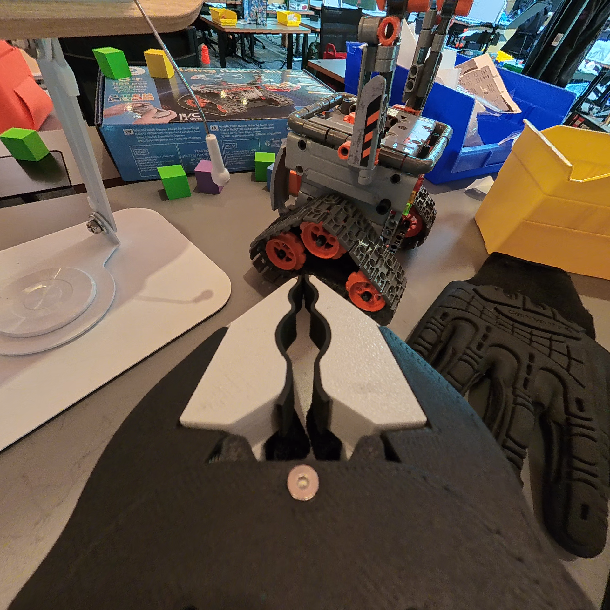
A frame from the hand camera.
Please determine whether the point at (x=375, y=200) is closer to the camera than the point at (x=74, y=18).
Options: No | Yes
No
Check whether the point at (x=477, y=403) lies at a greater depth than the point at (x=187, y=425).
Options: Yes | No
Yes
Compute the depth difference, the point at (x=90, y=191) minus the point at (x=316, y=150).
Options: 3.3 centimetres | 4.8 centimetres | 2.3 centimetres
3.3 centimetres
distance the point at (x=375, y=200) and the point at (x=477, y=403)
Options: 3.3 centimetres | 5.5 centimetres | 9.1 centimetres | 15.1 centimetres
15.1 centimetres
